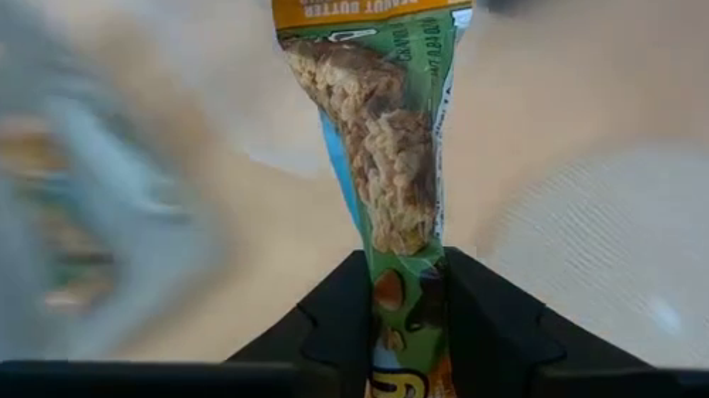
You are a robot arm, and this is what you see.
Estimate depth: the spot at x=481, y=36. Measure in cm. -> Roughly 30.5 cm.
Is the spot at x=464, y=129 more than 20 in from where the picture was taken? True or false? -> False.
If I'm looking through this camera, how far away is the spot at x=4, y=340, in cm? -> Roughly 28.4 cm.
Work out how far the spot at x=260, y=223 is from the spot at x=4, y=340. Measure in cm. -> Roughly 17.7 cm.
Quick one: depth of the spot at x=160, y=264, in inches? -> Roughly 11.4 in.
